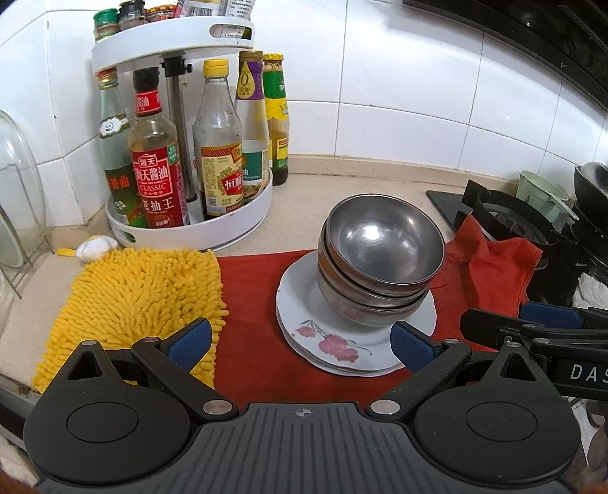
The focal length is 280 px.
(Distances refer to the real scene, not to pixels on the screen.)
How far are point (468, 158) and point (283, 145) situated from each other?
471 mm

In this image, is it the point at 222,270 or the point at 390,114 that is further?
the point at 390,114

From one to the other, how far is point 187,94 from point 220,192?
323 mm

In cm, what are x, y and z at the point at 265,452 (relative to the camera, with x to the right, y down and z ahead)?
(-0.7, 3.8, 4.5)

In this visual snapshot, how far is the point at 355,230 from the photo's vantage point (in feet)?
0.881

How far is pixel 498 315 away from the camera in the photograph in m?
0.121

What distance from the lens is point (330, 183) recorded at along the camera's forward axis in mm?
591

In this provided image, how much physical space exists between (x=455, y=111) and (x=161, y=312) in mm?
697

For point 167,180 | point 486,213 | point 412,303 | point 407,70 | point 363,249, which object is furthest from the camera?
point 407,70

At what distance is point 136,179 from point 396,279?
13.67 inches

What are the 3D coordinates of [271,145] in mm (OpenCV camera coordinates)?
(-57, -210, 507)

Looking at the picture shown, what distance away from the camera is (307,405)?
61mm

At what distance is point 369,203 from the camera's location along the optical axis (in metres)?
0.274

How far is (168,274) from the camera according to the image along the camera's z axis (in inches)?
12.99

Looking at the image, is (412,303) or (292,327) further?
(292,327)

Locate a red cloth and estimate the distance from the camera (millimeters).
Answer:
[258, 304], 328 millimeters

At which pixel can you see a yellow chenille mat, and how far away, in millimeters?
(133, 296), 308 millimeters

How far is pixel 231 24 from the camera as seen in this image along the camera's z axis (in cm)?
25.0

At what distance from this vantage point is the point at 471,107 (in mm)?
517
